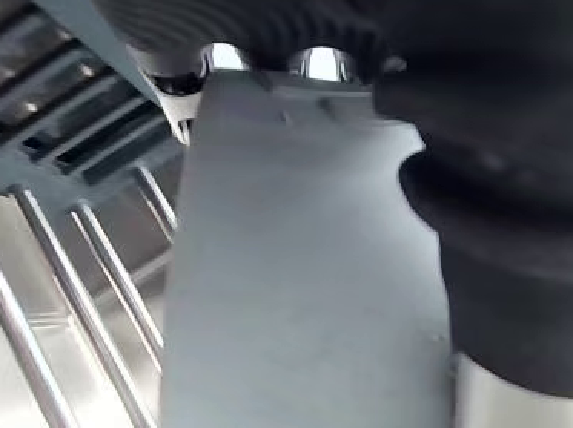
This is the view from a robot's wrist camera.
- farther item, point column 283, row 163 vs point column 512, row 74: Point column 283, row 163
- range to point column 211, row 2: 8.1 cm
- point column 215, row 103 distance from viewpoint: 10.0 cm
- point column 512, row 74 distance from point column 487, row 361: 4.1 cm
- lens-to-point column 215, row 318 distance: 8.6 cm
